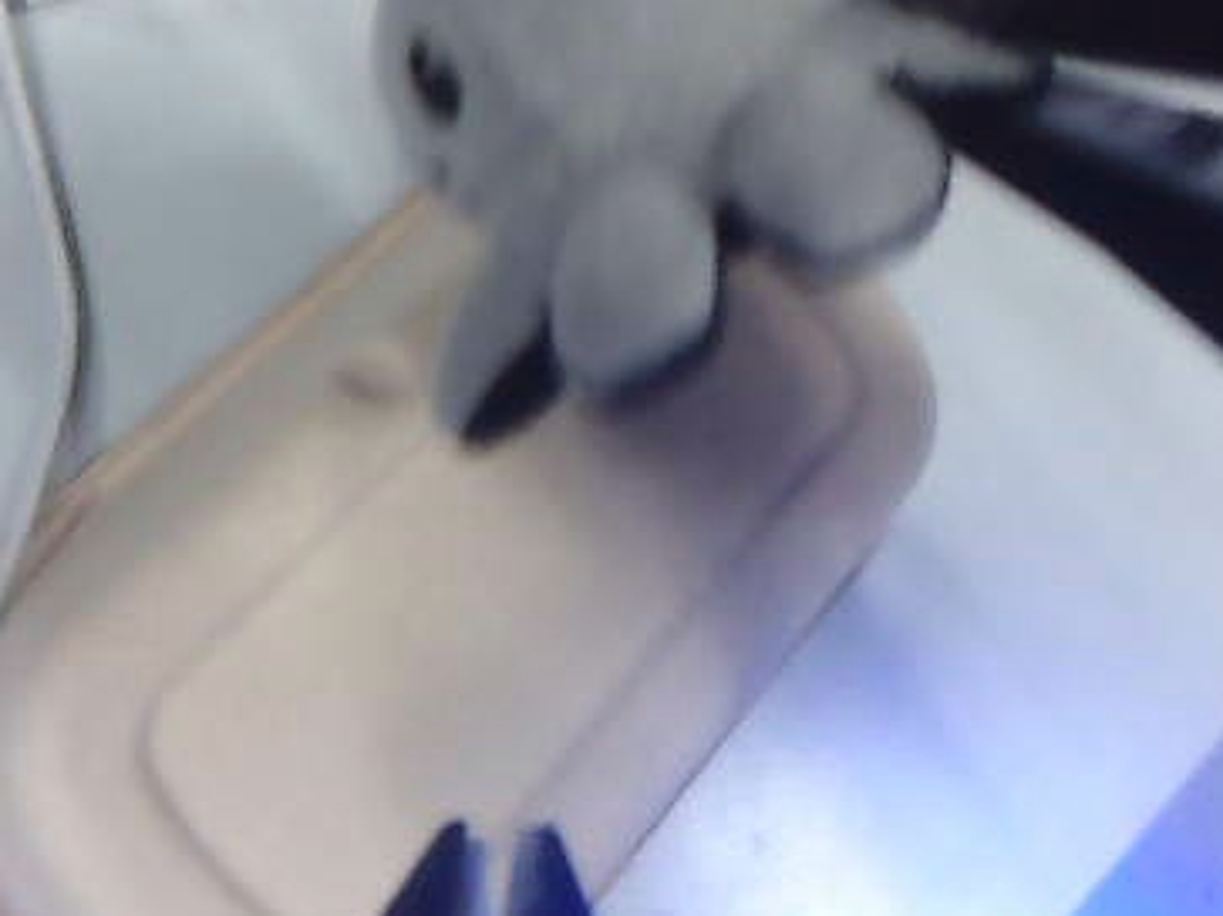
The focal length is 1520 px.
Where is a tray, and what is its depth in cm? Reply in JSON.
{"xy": [389, 678], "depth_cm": 21.7}
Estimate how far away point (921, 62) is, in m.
0.163
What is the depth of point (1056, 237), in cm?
33.7
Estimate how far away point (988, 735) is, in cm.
30.0
